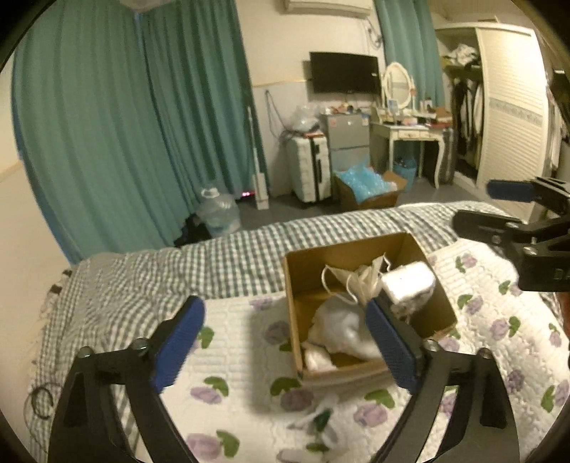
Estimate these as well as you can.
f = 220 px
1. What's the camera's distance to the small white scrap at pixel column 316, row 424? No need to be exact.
21 centimetres
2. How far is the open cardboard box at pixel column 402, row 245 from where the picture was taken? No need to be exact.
35 centimetres
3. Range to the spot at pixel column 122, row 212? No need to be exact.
105 centimetres
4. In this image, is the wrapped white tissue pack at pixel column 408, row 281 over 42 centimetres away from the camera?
nope
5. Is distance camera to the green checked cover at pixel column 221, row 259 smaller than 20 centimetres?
nope
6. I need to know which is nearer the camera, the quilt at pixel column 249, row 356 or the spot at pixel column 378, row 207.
the quilt at pixel column 249, row 356
